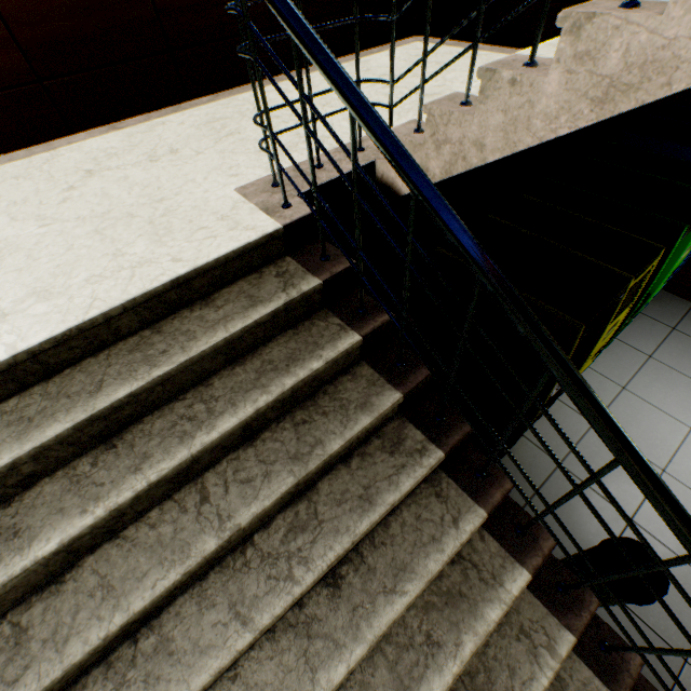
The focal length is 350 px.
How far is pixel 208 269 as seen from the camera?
1.58 metres

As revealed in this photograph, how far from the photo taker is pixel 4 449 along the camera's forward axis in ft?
4.04

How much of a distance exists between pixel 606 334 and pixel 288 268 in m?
1.74

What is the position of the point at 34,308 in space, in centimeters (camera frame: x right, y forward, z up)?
(-130, 145, 16)

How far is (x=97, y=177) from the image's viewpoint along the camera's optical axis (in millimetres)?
2242

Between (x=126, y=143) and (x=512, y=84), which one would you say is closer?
(x=512, y=84)

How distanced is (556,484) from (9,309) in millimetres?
3336

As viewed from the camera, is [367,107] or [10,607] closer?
[367,107]

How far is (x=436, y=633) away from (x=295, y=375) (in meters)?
1.28

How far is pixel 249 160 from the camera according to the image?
225 cm

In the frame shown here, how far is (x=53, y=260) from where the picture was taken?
1.66 m

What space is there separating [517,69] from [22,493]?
8.15ft

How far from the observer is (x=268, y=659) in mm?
1352

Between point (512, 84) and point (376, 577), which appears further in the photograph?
point (376, 577)

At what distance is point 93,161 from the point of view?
7.95 ft

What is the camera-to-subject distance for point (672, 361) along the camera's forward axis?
10.1ft

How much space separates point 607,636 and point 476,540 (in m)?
0.81

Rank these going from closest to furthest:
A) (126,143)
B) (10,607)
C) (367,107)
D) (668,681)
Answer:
(367,107) < (10,607) < (668,681) < (126,143)

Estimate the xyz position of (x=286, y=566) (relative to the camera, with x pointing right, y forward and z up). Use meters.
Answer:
(-0.24, 1.40, -0.89)

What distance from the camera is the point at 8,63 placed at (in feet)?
7.84

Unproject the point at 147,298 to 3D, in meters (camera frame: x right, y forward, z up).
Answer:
(-0.85, 1.47, 0.20)

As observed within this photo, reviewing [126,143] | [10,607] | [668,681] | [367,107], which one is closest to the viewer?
[367,107]

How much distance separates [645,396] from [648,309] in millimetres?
1145
